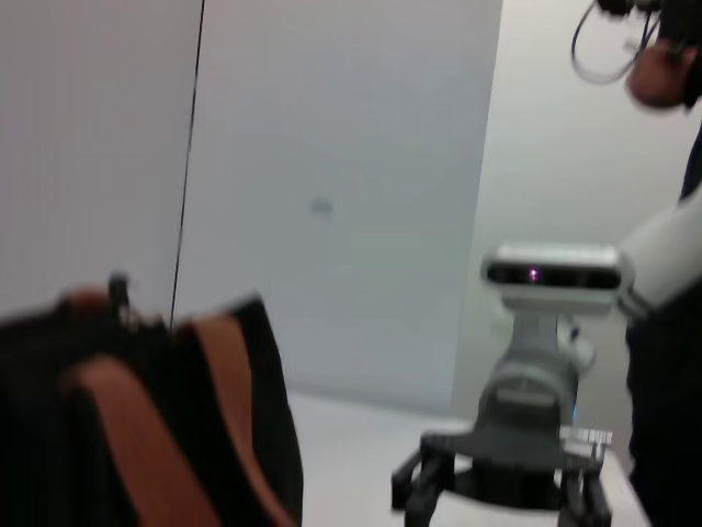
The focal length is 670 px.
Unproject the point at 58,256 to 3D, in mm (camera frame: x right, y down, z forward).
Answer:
(-302, -11, 714)

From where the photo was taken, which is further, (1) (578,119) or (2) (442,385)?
(1) (578,119)

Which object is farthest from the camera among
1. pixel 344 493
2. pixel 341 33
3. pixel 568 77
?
pixel 568 77

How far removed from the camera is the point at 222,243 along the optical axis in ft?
3.091

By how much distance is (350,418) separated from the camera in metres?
0.834

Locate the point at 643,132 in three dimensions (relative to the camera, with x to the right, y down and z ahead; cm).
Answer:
(77.6, -34.7, 174.8)

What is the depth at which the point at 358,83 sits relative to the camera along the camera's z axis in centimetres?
88.3

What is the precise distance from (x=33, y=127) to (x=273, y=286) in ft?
1.261

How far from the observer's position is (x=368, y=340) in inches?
36.29

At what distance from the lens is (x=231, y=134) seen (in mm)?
927

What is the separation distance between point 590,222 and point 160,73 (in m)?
1.304

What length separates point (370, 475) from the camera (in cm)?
66.0

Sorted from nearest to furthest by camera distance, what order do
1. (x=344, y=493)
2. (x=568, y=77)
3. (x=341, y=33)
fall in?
1. (x=344, y=493)
2. (x=341, y=33)
3. (x=568, y=77)

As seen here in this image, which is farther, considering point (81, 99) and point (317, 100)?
point (317, 100)

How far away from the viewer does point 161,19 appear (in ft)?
2.688

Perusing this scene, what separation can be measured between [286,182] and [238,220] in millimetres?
87

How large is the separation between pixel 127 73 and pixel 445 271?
46.7 cm

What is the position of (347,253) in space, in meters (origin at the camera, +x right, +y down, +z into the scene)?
(0.005, -0.018, 0.917)

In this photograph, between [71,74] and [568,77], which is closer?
[71,74]

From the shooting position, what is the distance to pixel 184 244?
3.125 ft

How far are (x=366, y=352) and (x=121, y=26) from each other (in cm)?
50.6

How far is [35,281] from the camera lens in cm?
68.5

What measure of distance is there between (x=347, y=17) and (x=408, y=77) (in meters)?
0.110
